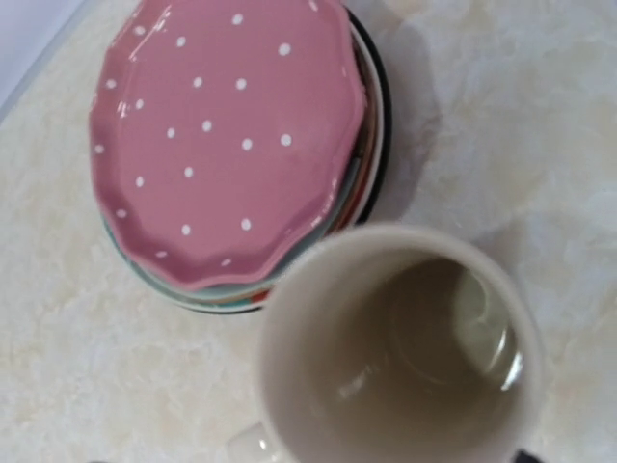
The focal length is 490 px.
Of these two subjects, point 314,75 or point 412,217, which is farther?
point 412,217

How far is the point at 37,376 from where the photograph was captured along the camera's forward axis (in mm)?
417

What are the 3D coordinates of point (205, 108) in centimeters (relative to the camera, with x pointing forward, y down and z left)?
(28.1, -7.2, 5.7)

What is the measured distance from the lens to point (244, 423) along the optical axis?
319mm

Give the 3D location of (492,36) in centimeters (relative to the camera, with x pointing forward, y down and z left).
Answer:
(26.3, -11.3, -10.9)

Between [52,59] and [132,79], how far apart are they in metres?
0.189

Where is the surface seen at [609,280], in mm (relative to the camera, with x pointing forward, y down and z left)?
(232, 25, -160)

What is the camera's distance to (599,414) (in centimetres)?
22.9

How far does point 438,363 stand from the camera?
254mm

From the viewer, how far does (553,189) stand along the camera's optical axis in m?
0.247

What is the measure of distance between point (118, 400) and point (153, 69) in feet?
0.838

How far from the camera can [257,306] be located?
279 millimetres

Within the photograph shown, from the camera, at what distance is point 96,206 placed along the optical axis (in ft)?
1.275

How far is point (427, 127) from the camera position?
27.7 cm

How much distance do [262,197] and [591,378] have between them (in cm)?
20.2

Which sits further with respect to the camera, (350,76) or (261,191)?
(261,191)

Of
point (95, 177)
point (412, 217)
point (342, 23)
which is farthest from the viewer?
point (95, 177)

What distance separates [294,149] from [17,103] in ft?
1.176

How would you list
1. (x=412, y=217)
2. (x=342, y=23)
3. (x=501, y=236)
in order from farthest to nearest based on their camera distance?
1. (x=412, y=217)
2. (x=501, y=236)
3. (x=342, y=23)

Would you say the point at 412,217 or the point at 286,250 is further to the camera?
the point at 412,217

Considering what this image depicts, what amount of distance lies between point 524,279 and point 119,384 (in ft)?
1.009

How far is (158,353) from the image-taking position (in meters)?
0.354

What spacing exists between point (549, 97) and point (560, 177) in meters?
0.045
